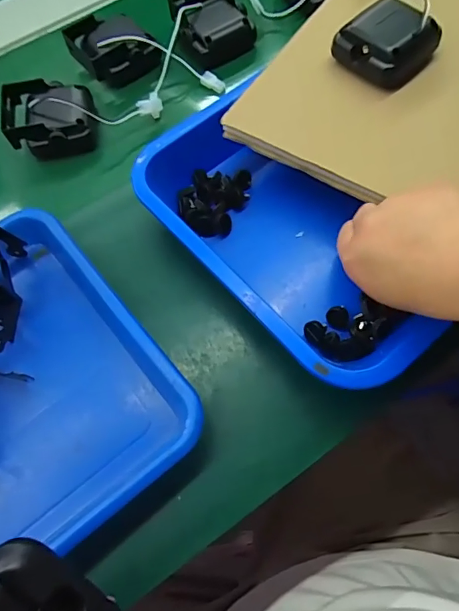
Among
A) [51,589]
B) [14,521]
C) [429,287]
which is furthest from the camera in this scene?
[14,521]

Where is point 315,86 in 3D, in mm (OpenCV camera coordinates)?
(71, -181, 373)

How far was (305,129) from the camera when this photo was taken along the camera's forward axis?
1.181 ft

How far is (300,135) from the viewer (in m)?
0.359

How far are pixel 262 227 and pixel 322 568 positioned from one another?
302 mm

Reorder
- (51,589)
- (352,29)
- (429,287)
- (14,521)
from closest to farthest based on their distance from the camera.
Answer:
1. (51,589)
2. (429,287)
3. (14,521)
4. (352,29)

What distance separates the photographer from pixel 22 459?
319mm

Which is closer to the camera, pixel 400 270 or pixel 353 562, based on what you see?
pixel 400 270

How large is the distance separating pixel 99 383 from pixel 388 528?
32.5cm

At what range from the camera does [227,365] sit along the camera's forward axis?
0.338 metres

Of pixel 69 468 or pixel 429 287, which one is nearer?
pixel 429 287

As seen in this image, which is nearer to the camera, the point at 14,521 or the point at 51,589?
the point at 51,589

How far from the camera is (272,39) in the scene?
50.5cm

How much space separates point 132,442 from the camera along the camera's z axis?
1.035ft

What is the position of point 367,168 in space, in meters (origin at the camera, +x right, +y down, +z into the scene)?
(0.102, -0.102, 0.333)

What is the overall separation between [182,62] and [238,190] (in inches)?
7.11

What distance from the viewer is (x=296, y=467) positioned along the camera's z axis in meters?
0.314

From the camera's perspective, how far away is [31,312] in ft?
1.193

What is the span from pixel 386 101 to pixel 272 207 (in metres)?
0.121

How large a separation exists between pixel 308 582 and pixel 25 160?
1.552ft

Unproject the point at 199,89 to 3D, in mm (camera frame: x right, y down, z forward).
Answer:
(-32, -224, 468)

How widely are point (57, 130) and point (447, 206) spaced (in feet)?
1.136

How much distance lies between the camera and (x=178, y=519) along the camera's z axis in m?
0.297
